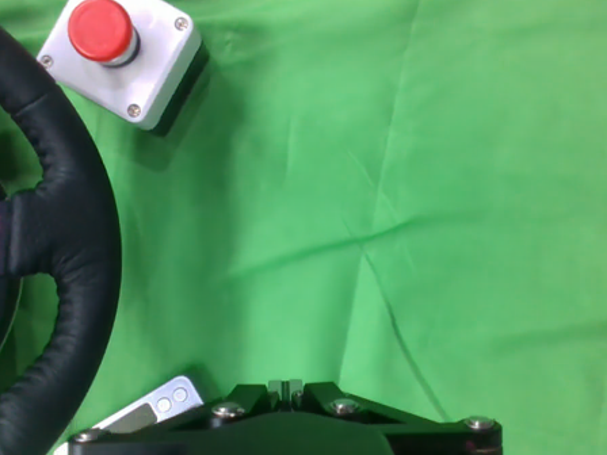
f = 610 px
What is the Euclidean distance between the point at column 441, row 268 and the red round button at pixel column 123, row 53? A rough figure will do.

About 24 cm.

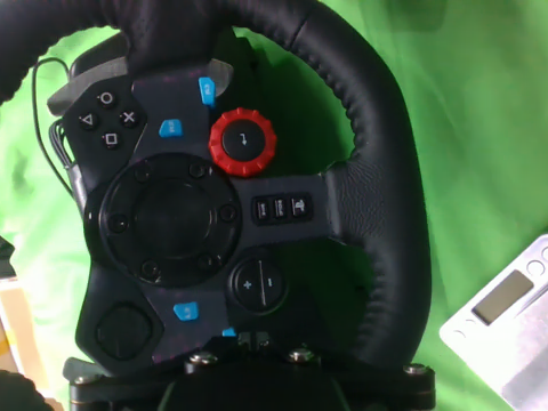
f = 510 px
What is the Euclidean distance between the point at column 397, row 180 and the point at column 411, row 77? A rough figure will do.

About 11 cm.

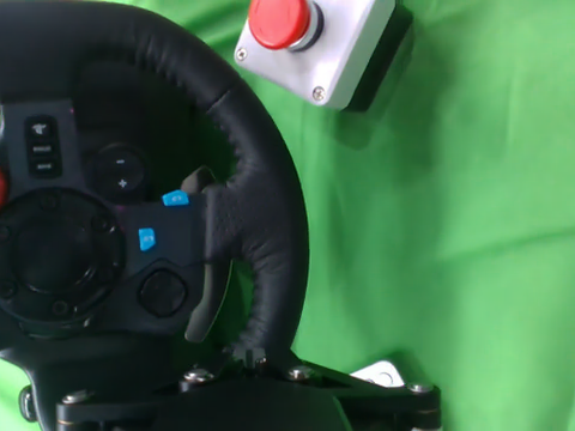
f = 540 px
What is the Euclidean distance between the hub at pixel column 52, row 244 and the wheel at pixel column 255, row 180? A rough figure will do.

About 11 cm.

